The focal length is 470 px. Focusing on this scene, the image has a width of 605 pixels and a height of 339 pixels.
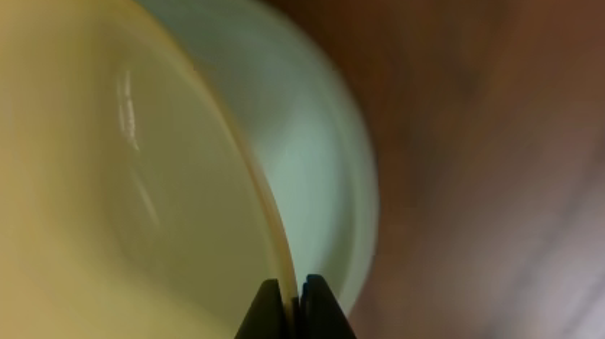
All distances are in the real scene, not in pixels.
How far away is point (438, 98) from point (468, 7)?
3.5 cm

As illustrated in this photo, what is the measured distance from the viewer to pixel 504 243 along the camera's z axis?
0.184 meters

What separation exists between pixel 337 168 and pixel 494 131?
0.061m

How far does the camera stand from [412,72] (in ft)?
0.594

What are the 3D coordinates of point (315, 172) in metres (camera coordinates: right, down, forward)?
(0.005, 0.001, 0.192)

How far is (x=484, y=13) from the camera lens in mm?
172

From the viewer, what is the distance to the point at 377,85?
0.185m

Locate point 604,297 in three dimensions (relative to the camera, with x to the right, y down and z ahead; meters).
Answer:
(0.111, 0.047, 0.179)

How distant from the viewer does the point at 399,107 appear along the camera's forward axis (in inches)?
7.25

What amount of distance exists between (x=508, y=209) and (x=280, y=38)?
110 mm

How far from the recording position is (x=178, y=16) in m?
0.192

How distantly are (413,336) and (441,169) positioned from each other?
0.231 feet

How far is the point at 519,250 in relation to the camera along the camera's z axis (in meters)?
0.183

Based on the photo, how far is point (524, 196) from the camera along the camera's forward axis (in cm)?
17.9

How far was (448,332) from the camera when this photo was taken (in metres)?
0.194

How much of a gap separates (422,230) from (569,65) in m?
0.080

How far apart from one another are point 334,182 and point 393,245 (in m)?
0.035

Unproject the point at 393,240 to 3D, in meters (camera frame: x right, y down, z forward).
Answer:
(0.037, 0.028, 0.193)
